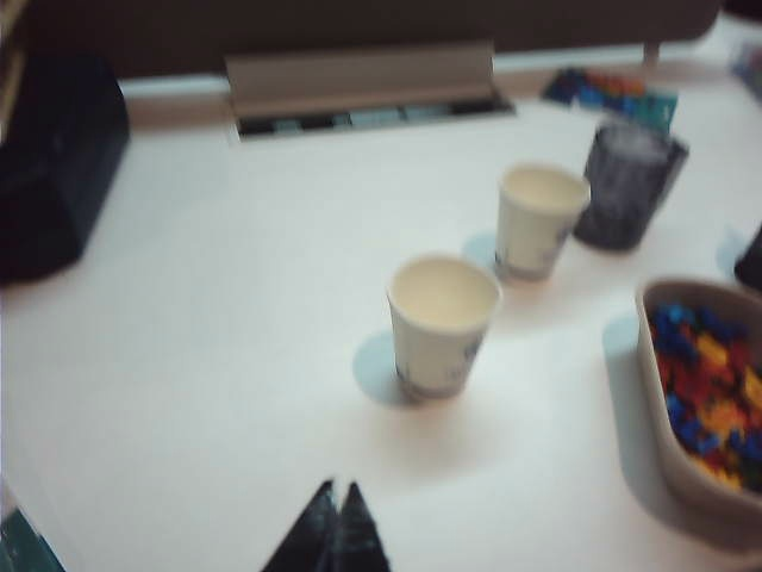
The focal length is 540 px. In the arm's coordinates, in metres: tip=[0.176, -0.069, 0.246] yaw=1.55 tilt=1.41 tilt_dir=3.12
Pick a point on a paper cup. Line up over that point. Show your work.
Paper cup: at (445, 298)
Going straight down, the gripper lands: below the picture
Offset right in the picture: about 0.048 m
Offset up in the picture: about 0.253 m
Picture right, in the arm's axes = (cos(yaw), sin(yaw)) = (cos(1.55), sin(1.55)) = (0.021, 1.000)
Picture up, in the arm's axes = (-sin(yaw), cos(yaw)) = (-1.000, 0.021)
Move = offset right * picture right + offset up * picture up = 0.048 * (0.021, 1.000) + 0.253 * (-1.000, 0.021) = (-0.252, 0.053) m
New position = tip + move = (0.176, -0.069) + (-0.252, 0.053) = (-0.076, -0.016) m
Distance to move = sqrt((-0.252)^2 + 0.053^2) = 0.258 m
Lined up before the move (within 0.02 m)? 0.258 >= 0.02, so no
